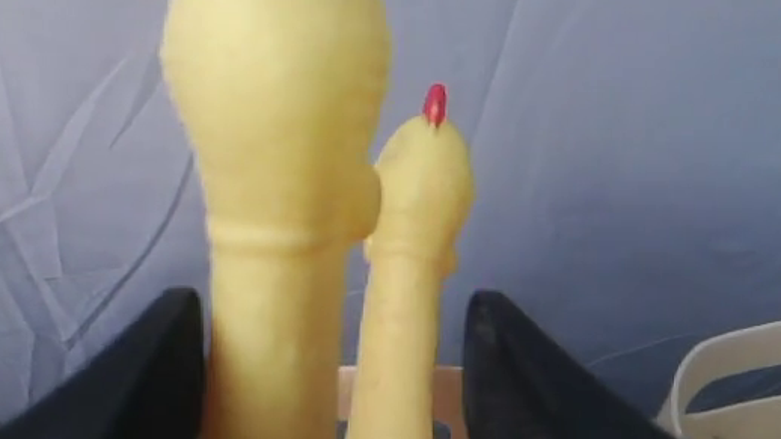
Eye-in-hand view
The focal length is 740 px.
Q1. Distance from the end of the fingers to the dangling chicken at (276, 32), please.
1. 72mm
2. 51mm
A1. 2.

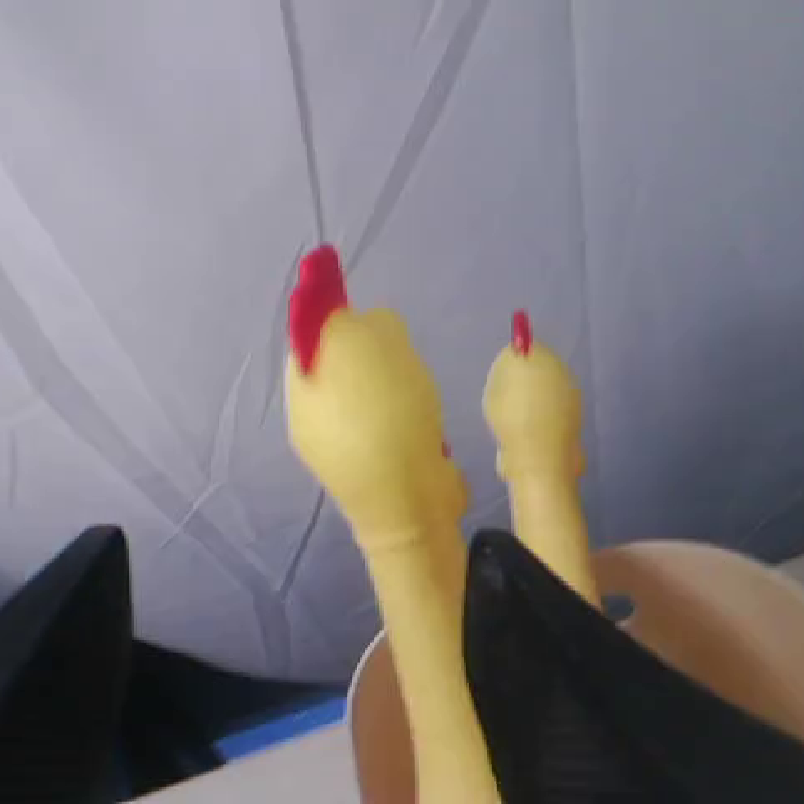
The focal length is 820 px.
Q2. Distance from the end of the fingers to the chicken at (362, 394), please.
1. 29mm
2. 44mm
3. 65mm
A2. 3.

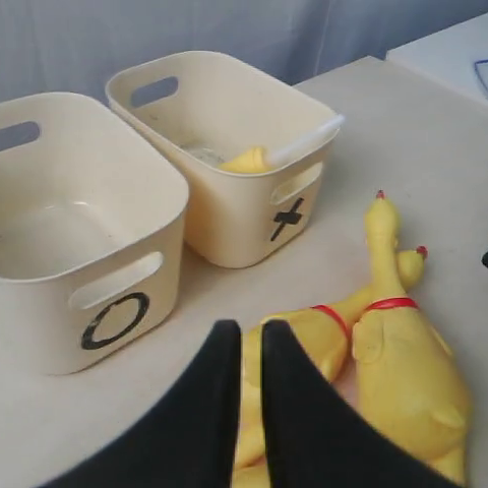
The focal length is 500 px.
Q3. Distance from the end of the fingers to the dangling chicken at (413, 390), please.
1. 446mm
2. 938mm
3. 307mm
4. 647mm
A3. 3.

